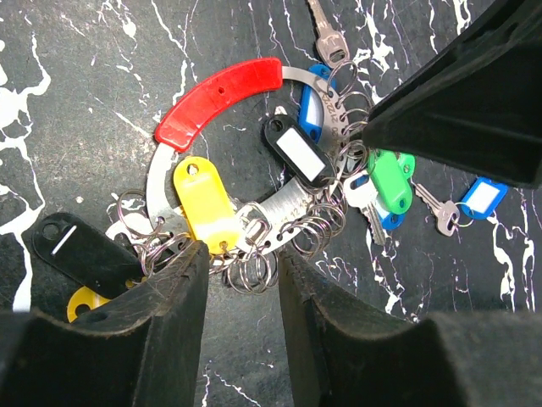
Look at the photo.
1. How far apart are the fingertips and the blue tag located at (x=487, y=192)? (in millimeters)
233 millimeters
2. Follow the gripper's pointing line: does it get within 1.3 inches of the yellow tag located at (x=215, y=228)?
yes
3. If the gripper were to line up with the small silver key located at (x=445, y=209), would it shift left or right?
right
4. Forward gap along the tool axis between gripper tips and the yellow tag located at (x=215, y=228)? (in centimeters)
2.2 centimeters
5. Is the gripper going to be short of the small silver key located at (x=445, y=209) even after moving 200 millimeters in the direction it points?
no
